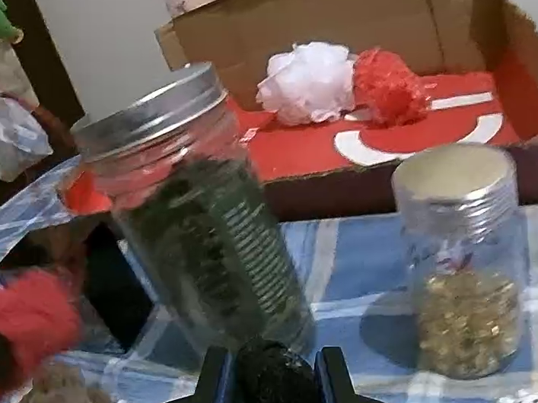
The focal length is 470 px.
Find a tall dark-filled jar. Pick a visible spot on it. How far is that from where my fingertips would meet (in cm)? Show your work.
Where the fingertips would meet: at (273, 372), depth: about 12.9 cm
Tall dark-filled jar: at (174, 167), depth: about 14.7 cm
Ahead = object depth - fingertip depth = 14.7 - 12.9 = 1.8 cm
Right of the fingertips: about -3.1 cm
Down from the fingertips: about -6.0 cm
Total distance = sqrt(ahead^2 + right^2 + down^2) = sqrt(1.8^2 + (-3.1)^2 + (-6.0)^2) = 7.0 cm
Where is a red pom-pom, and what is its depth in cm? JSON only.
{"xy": [389, 88], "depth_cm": 34.6}
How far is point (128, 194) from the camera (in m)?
0.152
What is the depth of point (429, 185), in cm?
13.5
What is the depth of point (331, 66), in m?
0.400
